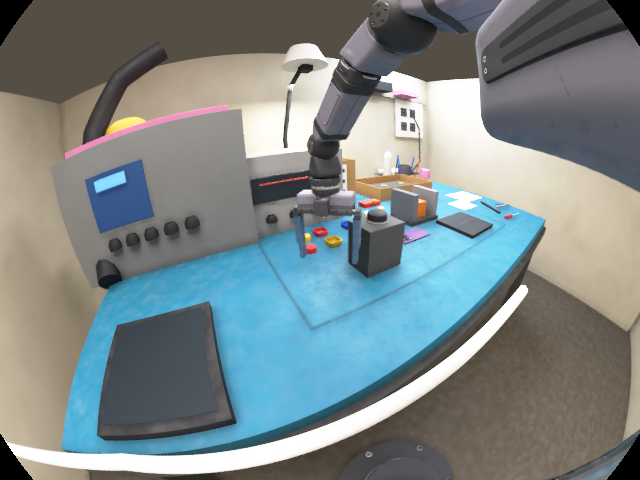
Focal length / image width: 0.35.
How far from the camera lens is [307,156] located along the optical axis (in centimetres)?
84.9

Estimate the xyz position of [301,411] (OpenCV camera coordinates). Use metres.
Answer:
(-0.029, 0.273, 0.286)

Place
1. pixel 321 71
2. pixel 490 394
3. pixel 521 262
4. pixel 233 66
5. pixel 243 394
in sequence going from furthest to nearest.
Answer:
1. pixel 321 71
2. pixel 233 66
3. pixel 490 394
4. pixel 521 262
5. pixel 243 394

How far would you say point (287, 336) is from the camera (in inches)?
17.24

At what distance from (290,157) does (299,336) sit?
64.7 cm

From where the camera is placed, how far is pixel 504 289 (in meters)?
0.560

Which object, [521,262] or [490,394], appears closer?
[521,262]

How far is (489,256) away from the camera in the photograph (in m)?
0.647

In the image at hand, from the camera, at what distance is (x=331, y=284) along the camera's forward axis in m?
0.595

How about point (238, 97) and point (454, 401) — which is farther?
point (238, 97)

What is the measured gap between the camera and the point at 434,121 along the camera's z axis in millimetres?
2216

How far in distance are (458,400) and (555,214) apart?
1.844m

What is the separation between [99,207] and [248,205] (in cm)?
56.5

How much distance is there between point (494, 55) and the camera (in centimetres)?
5.8

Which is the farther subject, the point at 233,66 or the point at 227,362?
the point at 233,66

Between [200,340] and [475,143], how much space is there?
2.696 m

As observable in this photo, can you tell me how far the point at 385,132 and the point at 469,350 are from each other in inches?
88.09

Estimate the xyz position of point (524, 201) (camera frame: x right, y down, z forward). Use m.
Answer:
(1.979, -0.373, 1.522)

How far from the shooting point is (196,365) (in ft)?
1.077

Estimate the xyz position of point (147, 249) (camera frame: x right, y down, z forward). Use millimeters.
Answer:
(-619, 34, 643)

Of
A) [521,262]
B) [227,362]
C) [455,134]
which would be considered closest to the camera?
[227,362]

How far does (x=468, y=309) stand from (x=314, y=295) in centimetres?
39.3

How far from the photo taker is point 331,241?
2.679 ft
